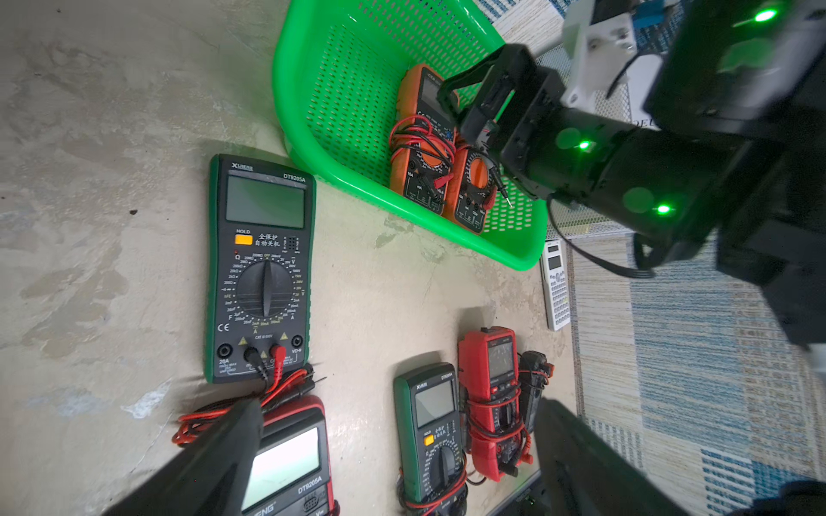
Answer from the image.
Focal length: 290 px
distance from fingertips to the dark green multimeter at pixel (259, 268)?
A) 18 centimeters
B) 8 centimeters
C) 12 centimeters
A

